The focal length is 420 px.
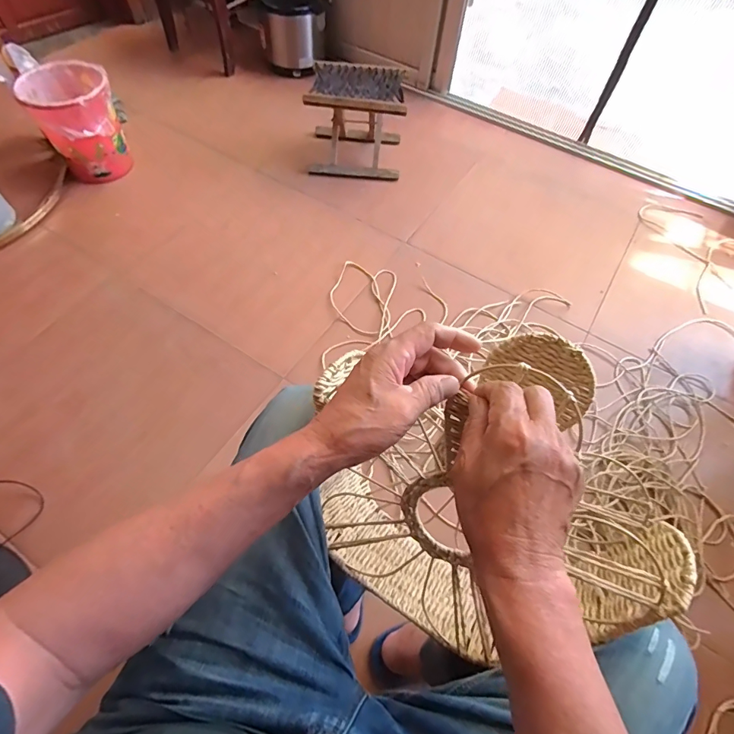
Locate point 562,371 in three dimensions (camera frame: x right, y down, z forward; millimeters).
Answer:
(203, 4, 441)

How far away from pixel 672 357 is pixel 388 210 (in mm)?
919

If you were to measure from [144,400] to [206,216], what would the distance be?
0.612 m

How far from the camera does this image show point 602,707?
25.2 centimetres

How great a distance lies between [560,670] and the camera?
0.826 ft

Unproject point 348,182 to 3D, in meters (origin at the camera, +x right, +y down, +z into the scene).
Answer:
(-0.063, -0.626, 1.440)

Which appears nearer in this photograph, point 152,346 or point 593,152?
point 152,346

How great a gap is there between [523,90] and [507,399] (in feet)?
7.813

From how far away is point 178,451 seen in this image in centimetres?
94.3

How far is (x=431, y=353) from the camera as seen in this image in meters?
0.379

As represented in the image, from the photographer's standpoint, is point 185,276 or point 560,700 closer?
point 560,700

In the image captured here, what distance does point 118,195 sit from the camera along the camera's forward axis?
4.319 feet

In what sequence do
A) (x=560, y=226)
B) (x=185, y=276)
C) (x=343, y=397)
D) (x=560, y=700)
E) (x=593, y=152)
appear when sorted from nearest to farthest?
1. (x=560, y=700)
2. (x=343, y=397)
3. (x=185, y=276)
4. (x=560, y=226)
5. (x=593, y=152)

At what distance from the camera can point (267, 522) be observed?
0.330m

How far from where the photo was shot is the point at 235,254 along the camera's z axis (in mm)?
1236

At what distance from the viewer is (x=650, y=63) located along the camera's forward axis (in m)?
1.340

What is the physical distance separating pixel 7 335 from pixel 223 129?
3.163ft

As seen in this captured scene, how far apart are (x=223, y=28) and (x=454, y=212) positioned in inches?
47.25

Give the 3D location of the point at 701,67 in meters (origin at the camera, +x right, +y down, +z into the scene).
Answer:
(1.024, -0.917, 1.297)

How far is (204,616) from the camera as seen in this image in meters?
0.414

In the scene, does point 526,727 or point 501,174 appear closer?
point 526,727

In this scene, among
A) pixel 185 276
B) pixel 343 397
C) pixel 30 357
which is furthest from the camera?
pixel 185 276

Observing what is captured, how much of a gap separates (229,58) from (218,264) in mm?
1077
